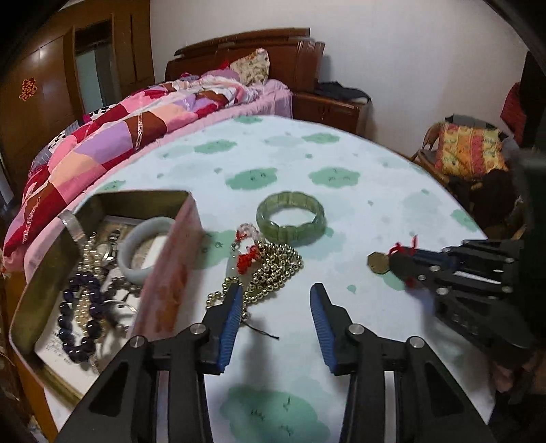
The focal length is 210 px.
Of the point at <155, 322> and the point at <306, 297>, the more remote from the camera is the point at <306, 297>.
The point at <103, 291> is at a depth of 141 mm.
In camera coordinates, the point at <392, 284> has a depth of 158 mm.
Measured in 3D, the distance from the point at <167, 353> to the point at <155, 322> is 54 mm.
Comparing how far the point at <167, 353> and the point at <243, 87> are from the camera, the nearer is the point at <167, 353>.
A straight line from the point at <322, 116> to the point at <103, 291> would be 1608 mm long.
